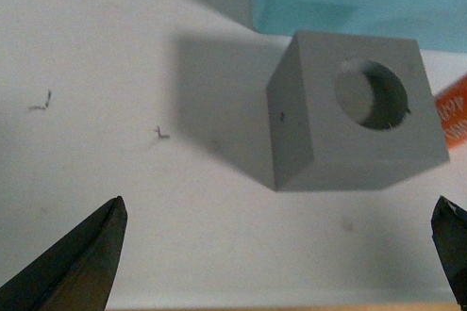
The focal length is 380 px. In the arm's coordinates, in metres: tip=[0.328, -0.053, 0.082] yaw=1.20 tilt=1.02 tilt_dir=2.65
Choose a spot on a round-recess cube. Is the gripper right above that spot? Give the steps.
Round-recess cube: at (356, 110)
Spot straight below the gripper: (193, 272)
Gap right in the picture ~ 0.090 m
Gap up in the picture ~ 0.094 m
Picture right, in the arm's axes = (cos(yaw), sin(yaw)) = (cos(1.20), sin(1.20)) = (0.362, 0.932)
Picture up, in the arm's axes = (-sin(yaw), cos(yaw)) = (-0.932, 0.362)
Move = gap right * picture right + gap up * picture up = 0.090 * (0.362, 0.932) + 0.094 * (-0.932, 0.362) = (-0.055, 0.118) m
Goal = tip + move = (0.328, -0.053) + (-0.055, 0.118) = (0.273, 0.065) m
Distance to move = sqrt((-0.055)**2 + 0.118**2) = 0.130 m
Lined up (within 0.02 m)? 0.130 >= 0.02, so no
